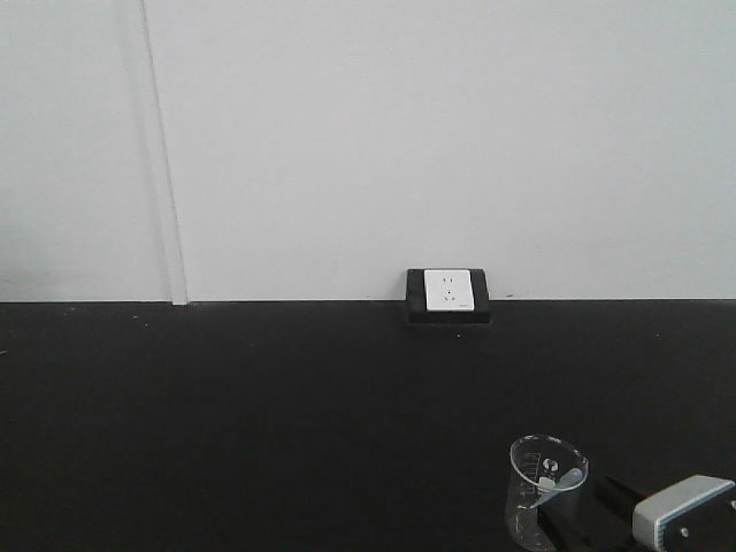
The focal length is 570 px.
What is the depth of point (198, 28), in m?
0.90
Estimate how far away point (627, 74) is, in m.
0.94
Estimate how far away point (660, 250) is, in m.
1.07
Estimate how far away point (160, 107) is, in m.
0.95
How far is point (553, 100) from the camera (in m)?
0.96
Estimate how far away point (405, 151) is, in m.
0.99
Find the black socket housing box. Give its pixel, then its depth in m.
(434, 296), 1.026 m
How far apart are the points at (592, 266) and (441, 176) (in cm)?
35.3
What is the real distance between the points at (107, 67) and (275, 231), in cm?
38.9
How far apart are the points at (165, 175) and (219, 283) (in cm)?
22.3
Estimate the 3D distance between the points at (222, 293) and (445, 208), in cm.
45.0
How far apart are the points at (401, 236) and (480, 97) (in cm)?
27.8
